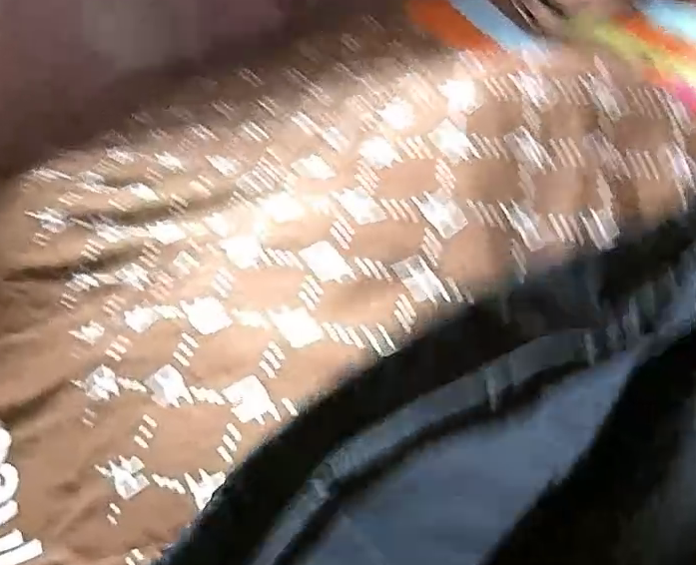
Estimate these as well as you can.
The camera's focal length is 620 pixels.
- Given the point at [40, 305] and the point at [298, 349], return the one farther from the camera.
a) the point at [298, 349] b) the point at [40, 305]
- b
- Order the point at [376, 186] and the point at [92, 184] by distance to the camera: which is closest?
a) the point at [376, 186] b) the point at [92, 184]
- a
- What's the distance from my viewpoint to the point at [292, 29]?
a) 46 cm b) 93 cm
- b
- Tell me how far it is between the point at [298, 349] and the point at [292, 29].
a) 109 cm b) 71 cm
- b
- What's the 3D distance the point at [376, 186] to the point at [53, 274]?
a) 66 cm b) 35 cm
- b
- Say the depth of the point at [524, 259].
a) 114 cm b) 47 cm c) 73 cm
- b
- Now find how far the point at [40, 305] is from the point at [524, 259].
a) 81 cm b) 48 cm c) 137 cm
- b
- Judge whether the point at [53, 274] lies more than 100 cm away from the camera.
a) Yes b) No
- b
